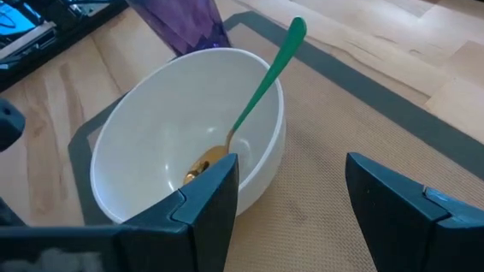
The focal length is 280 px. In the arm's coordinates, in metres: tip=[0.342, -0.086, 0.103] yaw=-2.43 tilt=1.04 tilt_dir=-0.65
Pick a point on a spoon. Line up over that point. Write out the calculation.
Spoon: at (248, 109)
Going straight down, the gripper lands at: (341, 237)
Error right in the picture: about -0.047 m
Error up in the picture: about 0.079 m
Picture right, in the arm's axes = (cos(yaw), sin(yaw)) = (cos(-2.43), sin(-2.43)) = (-0.757, -0.653)
Picture up, in the arm's axes = (-sin(yaw), cos(yaw)) = (0.653, -0.757)
Move = error right * picture right + error up * picture up = -0.047 * (-0.757, -0.653) + 0.079 * (0.653, -0.757) = (0.087, -0.029) m
Goal = tip + move = (0.342, -0.086) + (0.087, -0.029) = (0.429, -0.115) m
Distance to move = sqrt(0.087^2 + (-0.029)^2) = 0.092 m
Lined up already (within 0.02 m)? 0.092 >= 0.02, so no
